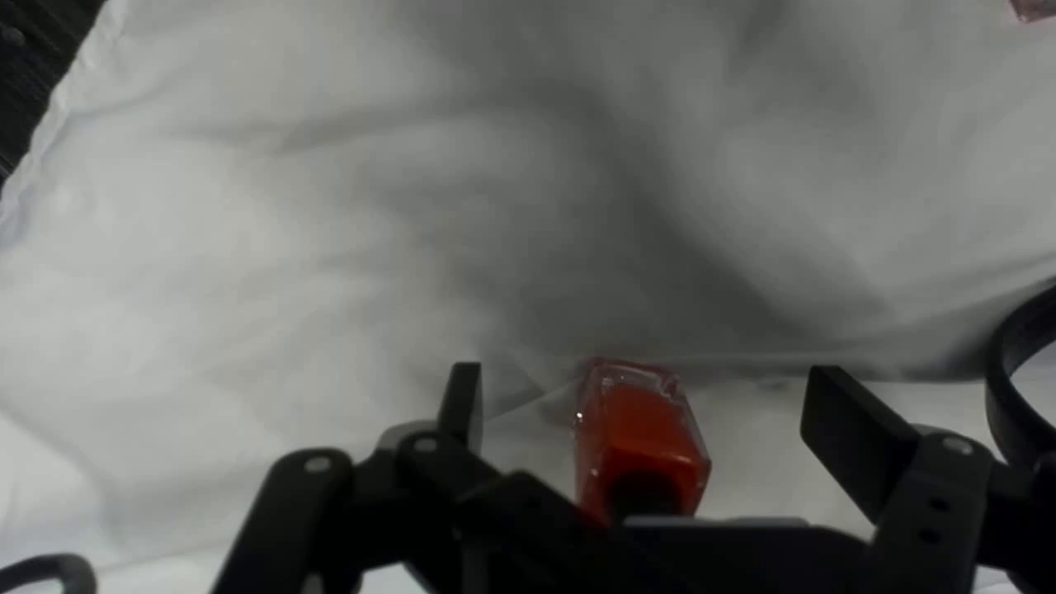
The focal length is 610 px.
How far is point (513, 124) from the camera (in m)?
0.16
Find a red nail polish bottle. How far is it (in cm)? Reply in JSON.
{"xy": [643, 463], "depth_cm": 14.3}
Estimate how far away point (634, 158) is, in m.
0.16
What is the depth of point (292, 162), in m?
0.17
